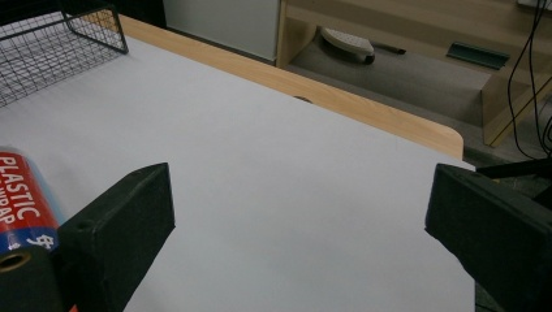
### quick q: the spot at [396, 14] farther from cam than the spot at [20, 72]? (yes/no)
Yes

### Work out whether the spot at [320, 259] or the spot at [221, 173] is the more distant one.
The spot at [221, 173] is further.

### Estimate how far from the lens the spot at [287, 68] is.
Around 163.5 cm.

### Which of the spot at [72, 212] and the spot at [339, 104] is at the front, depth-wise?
The spot at [72, 212] is the nearer one.

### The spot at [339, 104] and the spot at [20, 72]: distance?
It comes to 48.3 cm.

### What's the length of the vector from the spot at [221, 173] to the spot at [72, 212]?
Roughly 14.5 cm in a straight line.

